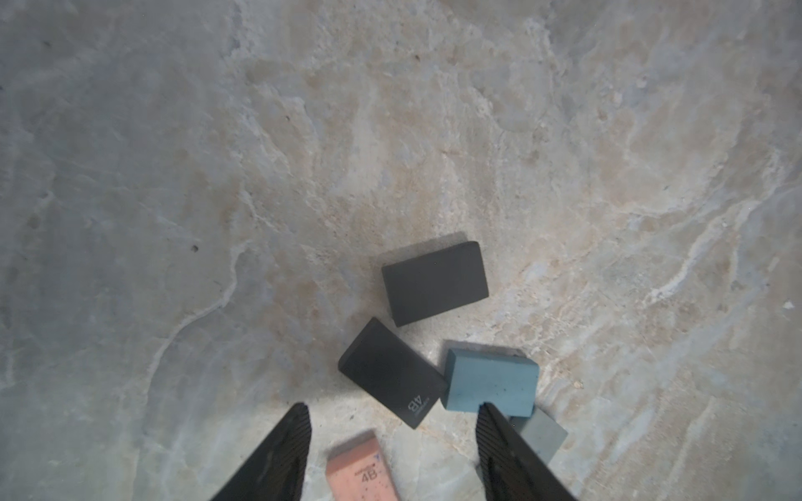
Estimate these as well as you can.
Q: how much to nudge the hand left or right for the pink eraser at pixel 362,473
A: 0.6 inches to the left
Q: How far must the end effector move forward until its tips are level with the pink eraser at pixel 362,473?
A: 0.3 inches
Q: Which direction along the image's vertical axis must the gripper shift to point at the pink eraser at pixel 362,473?
A: Down
